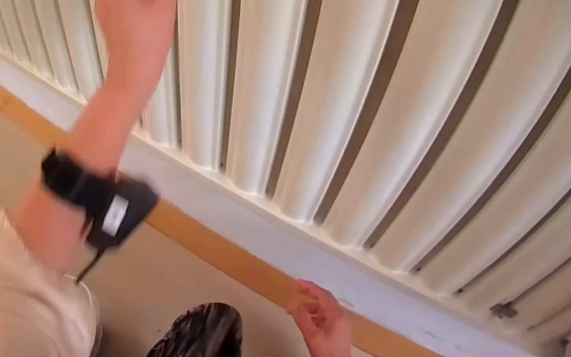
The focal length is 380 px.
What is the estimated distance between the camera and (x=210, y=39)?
424 mm

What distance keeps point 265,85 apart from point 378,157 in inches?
6.21

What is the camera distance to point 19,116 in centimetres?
122.2

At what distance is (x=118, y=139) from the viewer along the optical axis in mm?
278

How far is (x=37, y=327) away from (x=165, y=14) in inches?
10.47

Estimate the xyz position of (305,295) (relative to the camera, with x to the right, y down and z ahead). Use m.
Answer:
(0.034, 0.163, 0.518)

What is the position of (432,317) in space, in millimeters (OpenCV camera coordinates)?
(338, 310, 767)

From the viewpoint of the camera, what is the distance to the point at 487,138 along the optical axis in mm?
350

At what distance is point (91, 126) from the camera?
0.261 metres

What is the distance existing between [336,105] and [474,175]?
178mm

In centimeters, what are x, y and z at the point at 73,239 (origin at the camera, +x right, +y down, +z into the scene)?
(-17.4, 5.7, 28.2)

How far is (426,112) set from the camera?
370mm

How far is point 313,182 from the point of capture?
522 millimetres

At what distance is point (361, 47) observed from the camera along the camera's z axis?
352 millimetres

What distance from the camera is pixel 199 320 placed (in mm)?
634

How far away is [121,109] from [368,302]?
717 mm

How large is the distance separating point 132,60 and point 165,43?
0.093 feet
